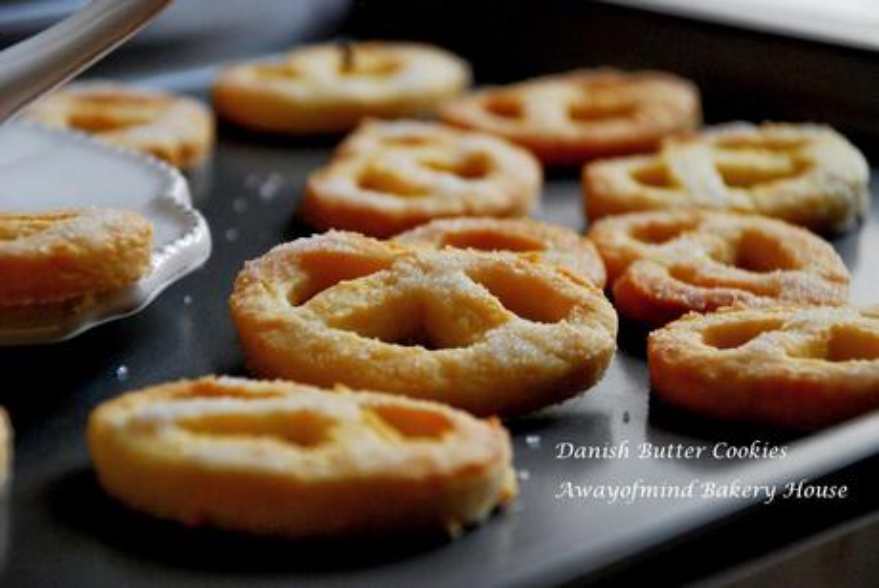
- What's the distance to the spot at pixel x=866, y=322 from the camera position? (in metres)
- around 0.378m
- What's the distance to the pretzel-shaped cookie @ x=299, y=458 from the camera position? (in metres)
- around 0.322m
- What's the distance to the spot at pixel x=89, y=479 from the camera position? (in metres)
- around 0.346m
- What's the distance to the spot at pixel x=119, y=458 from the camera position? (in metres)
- around 0.329m
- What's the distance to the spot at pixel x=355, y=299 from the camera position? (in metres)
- around 0.377m
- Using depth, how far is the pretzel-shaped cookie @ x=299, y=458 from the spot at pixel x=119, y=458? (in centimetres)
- around 2.6cm
